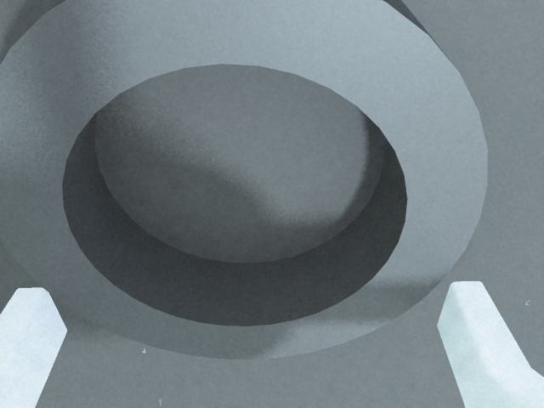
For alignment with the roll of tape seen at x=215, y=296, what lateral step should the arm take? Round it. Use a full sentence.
For the fingers to line up with the roll of tape, the hand should shift 0.01 m left.
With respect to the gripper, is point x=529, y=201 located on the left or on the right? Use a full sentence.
For alignment with point x=529, y=201, the direction of travel is right.
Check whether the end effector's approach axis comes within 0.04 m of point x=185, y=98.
No
